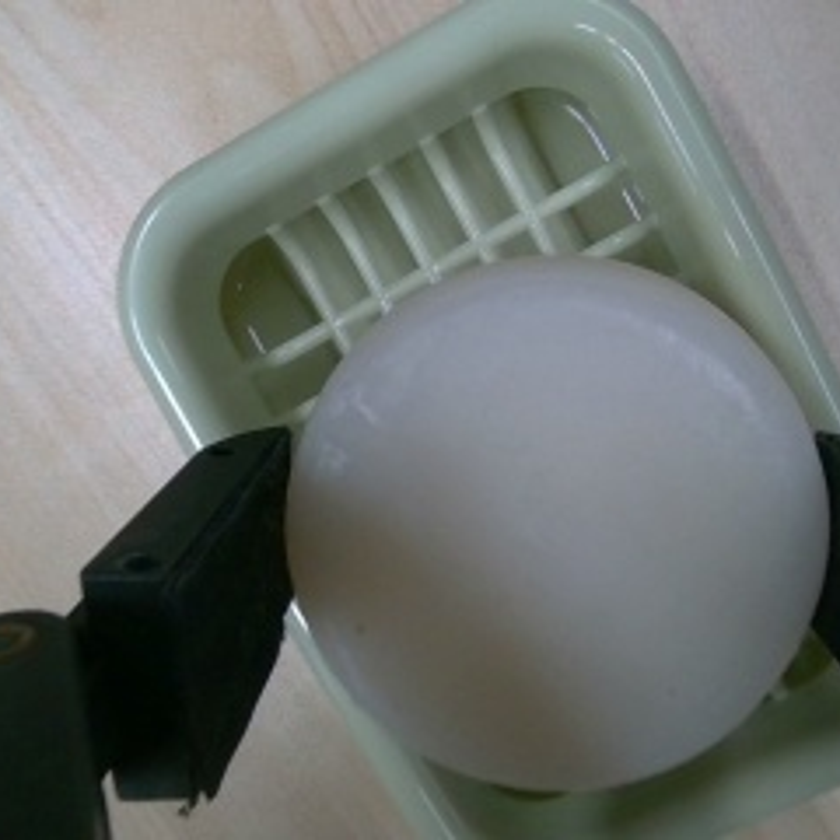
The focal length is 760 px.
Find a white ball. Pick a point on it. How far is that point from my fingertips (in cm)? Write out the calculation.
Where the fingertips would meet: at (531, 463), depth ≈ 11.2 cm
White ball: at (558, 498), depth ≈ 7.6 cm
Ahead = object depth - fingertip depth = 7.6 - 11.2 = -3.6 cm
Right of the fingertips ≈ 0.0 cm
Down from the fingertips ≈ 0.1 cm
Total distance = sqrt(ahead^2 + right^2 + down^2) = sqrt((-3.6)^2 + 0.0^2 + 0.1^2) = 3.6 cm
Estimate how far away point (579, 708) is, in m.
0.079
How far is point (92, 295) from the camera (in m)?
0.138
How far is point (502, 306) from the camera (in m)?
0.075
